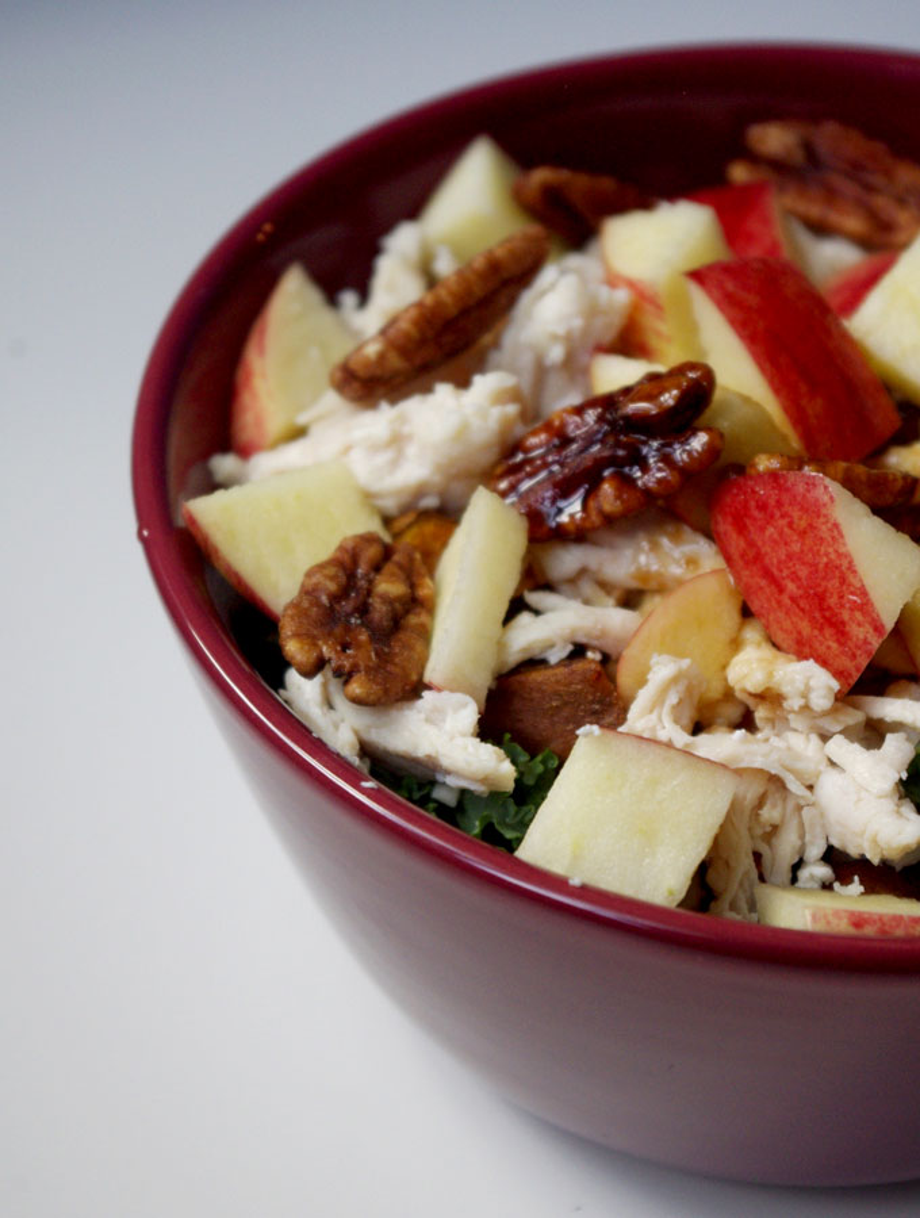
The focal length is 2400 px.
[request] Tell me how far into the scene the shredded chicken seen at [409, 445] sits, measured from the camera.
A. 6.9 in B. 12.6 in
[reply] B
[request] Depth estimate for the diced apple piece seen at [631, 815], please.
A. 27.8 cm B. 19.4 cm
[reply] A
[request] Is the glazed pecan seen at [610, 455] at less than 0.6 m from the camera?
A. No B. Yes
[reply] B
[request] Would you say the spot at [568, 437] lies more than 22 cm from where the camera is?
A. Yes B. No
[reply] A
